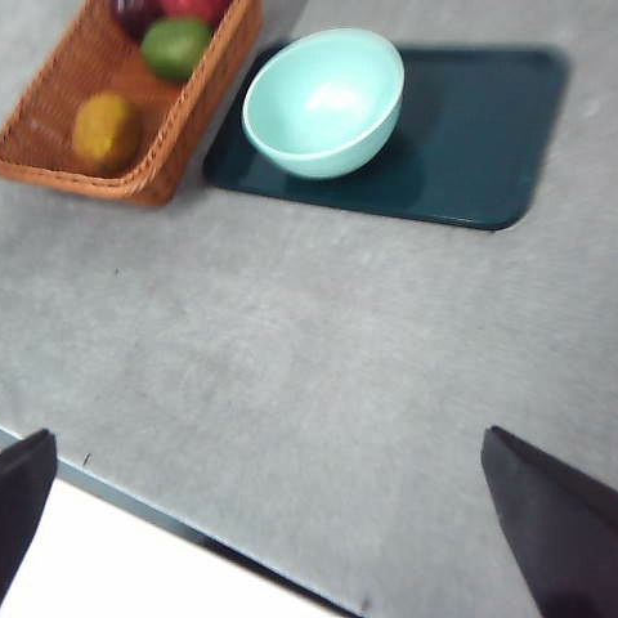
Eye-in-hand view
Suppose the arm on whichever side of the frame is closer handles the golden oval fruit at (104, 129). Is that the left-side arm?

yes

Suppose the picture is rotated 270 degrees counterclockwise. Is the dark rectangular plate at (478, 142) then in the bottom or top half?

bottom

After a vertical flip (top swapped with bottom), which half of the image would the golden oval fruit at (104, 129) be in, left or right?

left

